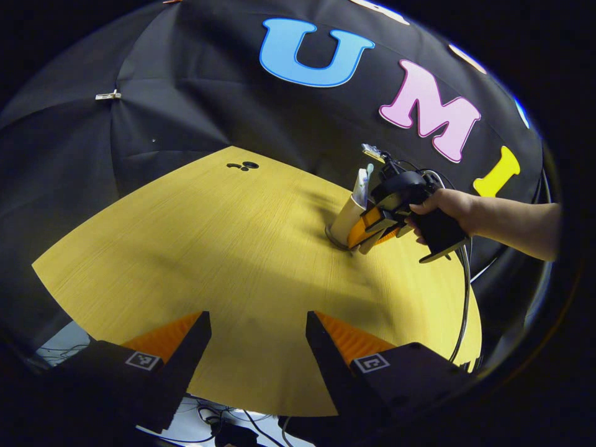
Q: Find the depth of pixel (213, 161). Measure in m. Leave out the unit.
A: 0.51
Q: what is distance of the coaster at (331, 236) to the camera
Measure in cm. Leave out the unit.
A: 42
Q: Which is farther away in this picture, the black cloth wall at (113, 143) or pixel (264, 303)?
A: black cloth wall at (113, 143)
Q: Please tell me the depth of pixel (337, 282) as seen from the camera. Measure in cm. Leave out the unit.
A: 32
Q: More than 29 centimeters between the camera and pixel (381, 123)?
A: Yep
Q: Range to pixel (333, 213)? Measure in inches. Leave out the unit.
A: 20
